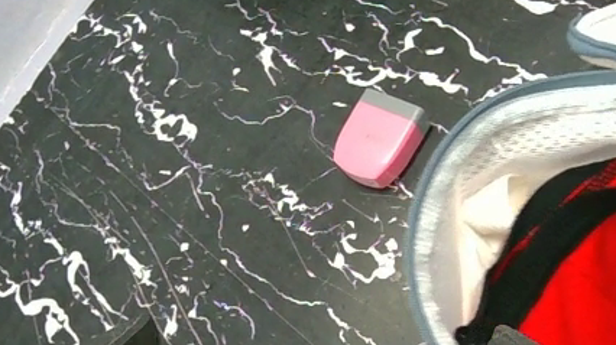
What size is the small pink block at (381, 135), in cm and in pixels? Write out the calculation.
Actual span ≈ 5.3 cm
Edges: (359, 180), (399, 100)
Apparent span = sqrt((399 - 359)^2 + (180 - 100)^2) = 89 px
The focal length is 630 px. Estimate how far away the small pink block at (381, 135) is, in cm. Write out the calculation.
Distance = focal length * actual span / apparent span = 630 * 5.3 / 89 = 37.5 cm
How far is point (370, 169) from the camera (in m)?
0.365
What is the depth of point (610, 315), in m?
0.252
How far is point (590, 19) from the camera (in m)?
0.222
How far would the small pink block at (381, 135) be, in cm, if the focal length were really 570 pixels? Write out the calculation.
Distance = focal length * actual span / apparent span = 570 * 5.3 / 89 = 33.9 cm
